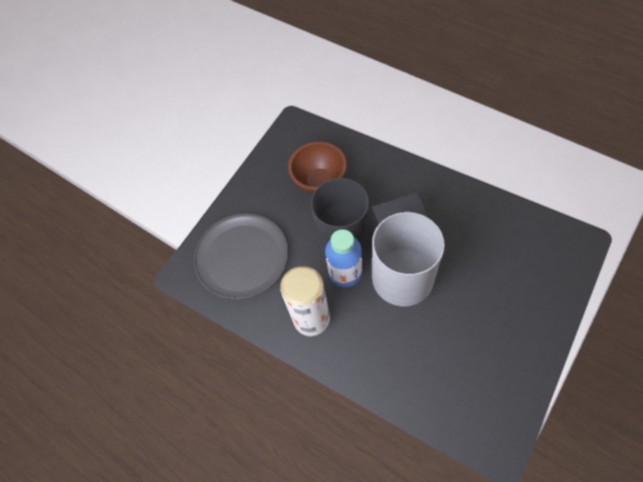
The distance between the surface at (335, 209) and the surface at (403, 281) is 21 centimetres.
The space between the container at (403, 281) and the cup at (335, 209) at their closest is 4 centimetres.
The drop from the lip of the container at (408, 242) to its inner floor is 11 centimetres.
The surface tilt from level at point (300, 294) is 0°.
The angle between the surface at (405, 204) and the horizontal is 0°.
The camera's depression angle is 62°.
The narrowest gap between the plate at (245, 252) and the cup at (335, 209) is 5 centimetres.
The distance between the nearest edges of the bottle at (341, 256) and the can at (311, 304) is 4 centimetres.
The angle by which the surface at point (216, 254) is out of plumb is 90°.
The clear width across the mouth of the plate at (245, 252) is 14 centimetres.
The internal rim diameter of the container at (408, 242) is 9 centimetres.
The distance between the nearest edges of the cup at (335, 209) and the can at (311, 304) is 10 centimetres.
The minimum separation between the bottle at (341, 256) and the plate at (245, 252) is 7 centimetres.
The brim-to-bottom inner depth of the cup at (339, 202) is 7 centimetres.
